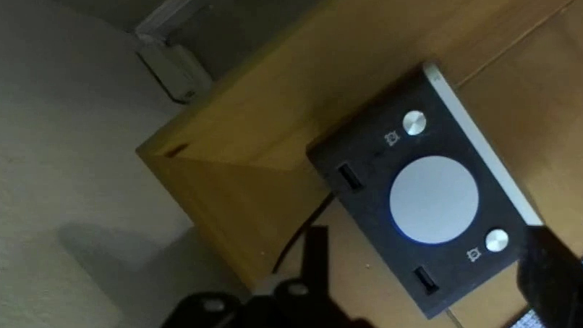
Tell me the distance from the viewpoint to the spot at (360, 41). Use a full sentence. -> Seen from the camera, the spot at (360, 41) lies at a depth of 29.3 cm.
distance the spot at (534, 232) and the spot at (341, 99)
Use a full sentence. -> The distance of the spot at (534, 232) from the spot at (341, 99) is about 16.2 cm.
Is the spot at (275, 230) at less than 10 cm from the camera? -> No
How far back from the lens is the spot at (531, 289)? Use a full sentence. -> Seen from the camera, the spot at (531, 289) lies at a depth of 15.0 cm.
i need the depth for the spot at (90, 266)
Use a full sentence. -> Seen from the camera, the spot at (90, 266) lies at a depth of 33.9 cm.
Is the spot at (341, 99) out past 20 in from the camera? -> No
